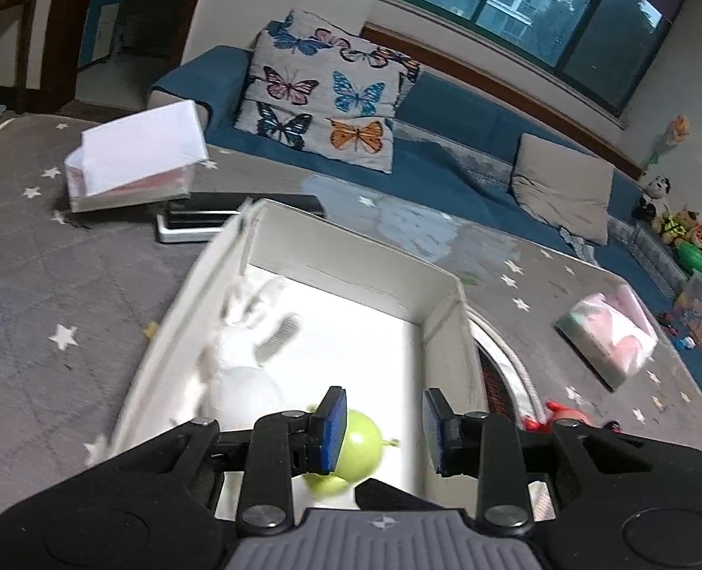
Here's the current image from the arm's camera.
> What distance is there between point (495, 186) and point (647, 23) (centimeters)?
Straight line: 208.5 centimeters.
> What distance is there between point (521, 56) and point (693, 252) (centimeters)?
Straight line: 166.6 centimeters.
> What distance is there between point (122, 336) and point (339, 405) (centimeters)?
Straight line: 23.5 centimeters.
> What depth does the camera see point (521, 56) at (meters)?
Its depth is about 2.308 meters.
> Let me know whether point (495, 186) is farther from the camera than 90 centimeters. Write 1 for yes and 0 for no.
1
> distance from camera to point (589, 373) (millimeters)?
Around 459 millimeters.
